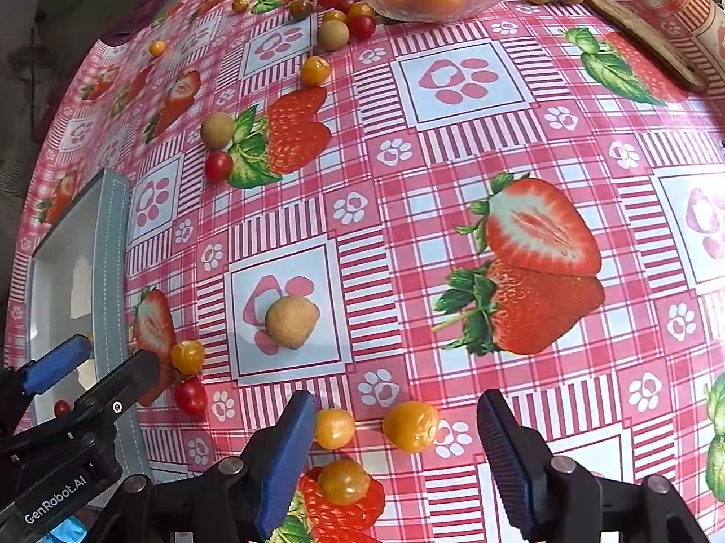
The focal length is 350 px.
Q1. Which sideways nudge to the yellow tomato located at [411, 422] is the risky one with the red tomato located at [189, 394] nearby, left or right from the camera's view?
A1. Left

Q2. Suppose the red tomato located at [189, 394] is dragged straight away from the yellow tomato located at [411, 422]. Which way does it move in the camera's view, left or right?
A2. Left

